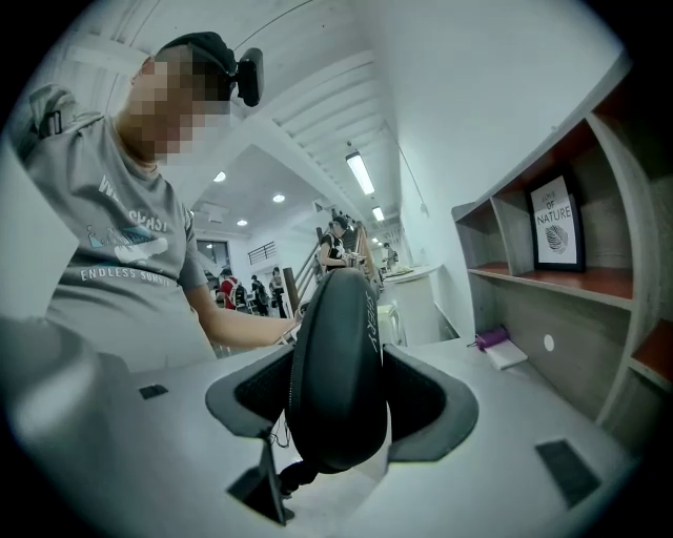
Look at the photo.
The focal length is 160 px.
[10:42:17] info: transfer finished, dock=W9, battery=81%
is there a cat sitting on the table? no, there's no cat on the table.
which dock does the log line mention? the log line mentions dock W9.
the depth at the case at column 337, row 347 (millimeters)? Tell me briefly. The case at column 337, row 347 sits about 83 mm away.
Find the real distance, not the image one, between the case at column 337, row 347 and the surface at column 299, row 129. Report lengths in millimeters. Tell me briefly. Roughly 2204 mm in a straight line.
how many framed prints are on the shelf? there is one framed print on the shelf.
What's the distance to the surface at column 470, row 181 from the camera position (millimeters)? Tell me briefly. 526 mm, roughly.
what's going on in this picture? a gripper is holding a black zippered case over a pale table, with a person in a grey t-shirt and cap beside it, shelves on the right and more people in the background.
